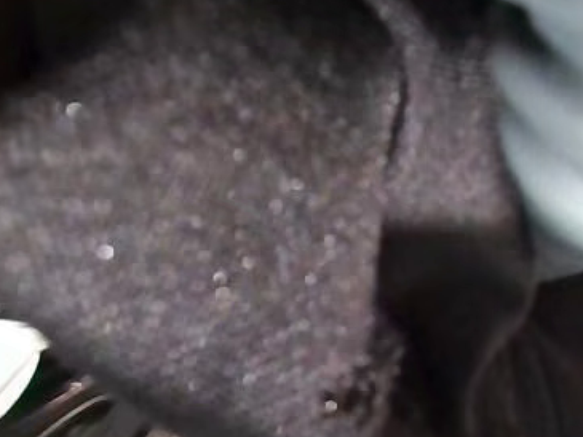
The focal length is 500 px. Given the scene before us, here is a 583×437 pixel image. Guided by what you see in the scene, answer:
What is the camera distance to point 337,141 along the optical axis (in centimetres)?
6.4

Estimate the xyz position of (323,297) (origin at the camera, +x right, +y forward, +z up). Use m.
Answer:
(0.004, 0.063, -0.010)

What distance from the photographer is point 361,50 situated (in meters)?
0.066

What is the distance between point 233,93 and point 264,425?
1.58 inches

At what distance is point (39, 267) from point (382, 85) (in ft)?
0.147

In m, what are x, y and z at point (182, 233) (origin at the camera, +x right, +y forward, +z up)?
(-0.012, 0.061, -0.002)

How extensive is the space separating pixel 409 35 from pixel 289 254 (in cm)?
3.2

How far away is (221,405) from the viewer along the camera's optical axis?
2.44 inches

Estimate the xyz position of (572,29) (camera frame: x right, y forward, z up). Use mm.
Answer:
(34, 61, 23)

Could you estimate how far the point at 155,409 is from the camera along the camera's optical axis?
0.063 m

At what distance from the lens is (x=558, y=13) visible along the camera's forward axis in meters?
0.061

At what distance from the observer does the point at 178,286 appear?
6.1 centimetres

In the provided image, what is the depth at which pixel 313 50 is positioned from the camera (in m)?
0.066

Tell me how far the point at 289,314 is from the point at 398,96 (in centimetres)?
3.1

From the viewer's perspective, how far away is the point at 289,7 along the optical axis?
6.7cm

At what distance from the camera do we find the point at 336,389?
6.2 cm

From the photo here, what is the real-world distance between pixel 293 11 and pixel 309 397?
0.048 meters
